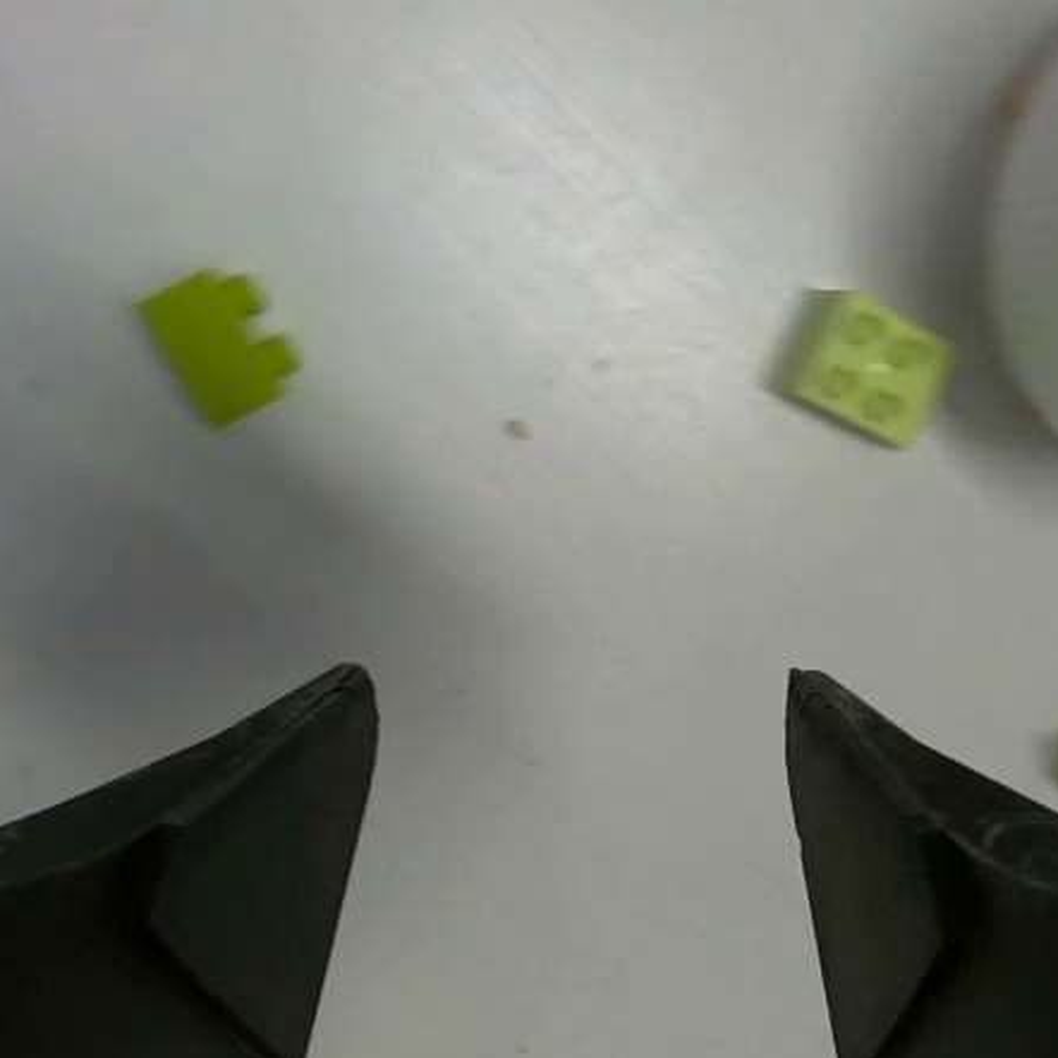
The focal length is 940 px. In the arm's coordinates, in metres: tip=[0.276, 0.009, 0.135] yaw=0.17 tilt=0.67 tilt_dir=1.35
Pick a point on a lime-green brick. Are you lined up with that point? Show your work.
Lime-green brick: pixel (872, 369)
Going straight down, the gripper lands at: (466, 526)
Offset right in the image ≈ 0.113 m
Offset up in the image ≈ 0.043 m
Image right, in the arm's axes = (cos(yaw), sin(yaw)) = (cos(0.17), sin(0.17)) = (0.986, 0.169)
Image up, in the arm's axes = (-sin(yaw), cos(yaw)) = (-0.169, 0.986)
Move = offset right × image right + offset up × image up = 0.113 × (0.986, 0.169) + 0.043 × (-0.169, 0.986) = (0.104, 0.061) m
Goal = tip + move = (0.276, 0.009) + (0.104, 0.061) = (0.380, 0.070) m
Length of the move = √(0.104² + 0.061²) = 0.121 m
Lined up (within 0.02 m)? 0.121 ≥ 0.02, so no
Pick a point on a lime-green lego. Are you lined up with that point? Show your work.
Lime-green lego: pixel (233, 372)
Going straight down, the gripper lands at: (466, 526)
Offset right in the image ≈ -0.057 m
Offset up in the image ≈ 0.045 m
Image right, in the arm's axes = (cos(yaw), sin(yaw)) = (cos(0.17), sin(0.17)) = (0.986, 0.169)
Image up, in the arm's axes = (-sin(yaw), cos(yaw)) = (-0.169, 0.986)
Move = offset right × image right + offset up × image up = -0.057 × (0.986, 0.169) + 0.045 × (-0.169, 0.986) = (-0.064, 0.035) m
Goal = tip + move = (0.276, 0.009) + (-0.064, 0.035) = (0.212, 0.044) m
Length of the move = √((-0.064)² + 0.035²) = 0.073 m
Lined up (within 0.02 m)? 0.073 ≥ 0.02, so no
